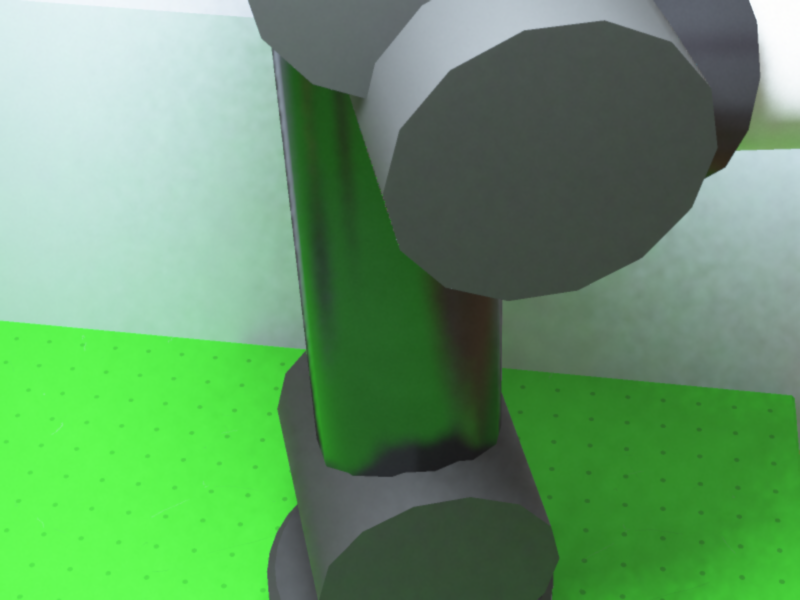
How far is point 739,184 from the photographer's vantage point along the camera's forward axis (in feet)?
2.419

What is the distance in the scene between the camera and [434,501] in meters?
0.587

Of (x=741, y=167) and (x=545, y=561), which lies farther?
(x=741, y=167)

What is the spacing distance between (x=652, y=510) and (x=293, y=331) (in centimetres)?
22.1

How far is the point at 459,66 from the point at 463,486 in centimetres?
22.8

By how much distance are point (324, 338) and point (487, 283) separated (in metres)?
0.115

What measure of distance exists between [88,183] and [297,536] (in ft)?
0.727

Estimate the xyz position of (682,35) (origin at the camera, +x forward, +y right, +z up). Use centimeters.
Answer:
(46.2, 8.6, 8.1)

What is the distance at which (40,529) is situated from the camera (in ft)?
2.483

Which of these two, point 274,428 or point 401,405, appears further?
point 274,428

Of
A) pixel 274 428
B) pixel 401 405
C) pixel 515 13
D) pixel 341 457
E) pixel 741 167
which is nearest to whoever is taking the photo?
pixel 515 13

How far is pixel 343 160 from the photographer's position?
0.496 m

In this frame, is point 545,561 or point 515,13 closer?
point 515,13

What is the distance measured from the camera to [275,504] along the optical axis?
0.769 m

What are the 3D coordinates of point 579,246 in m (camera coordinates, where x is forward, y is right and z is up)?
(0.465, 0.055, 0.016)

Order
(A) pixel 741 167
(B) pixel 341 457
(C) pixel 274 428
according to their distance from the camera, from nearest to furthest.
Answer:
(B) pixel 341 457
(A) pixel 741 167
(C) pixel 274 428

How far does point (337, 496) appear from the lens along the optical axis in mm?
611

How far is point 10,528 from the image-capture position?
0.757 m

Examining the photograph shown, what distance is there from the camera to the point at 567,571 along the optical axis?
2.425 ft

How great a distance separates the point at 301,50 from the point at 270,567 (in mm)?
329

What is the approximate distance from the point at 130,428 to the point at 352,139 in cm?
36.4

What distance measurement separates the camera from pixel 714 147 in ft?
1.475

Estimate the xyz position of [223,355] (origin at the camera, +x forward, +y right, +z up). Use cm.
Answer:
(84.9, -9.9, -3.1)
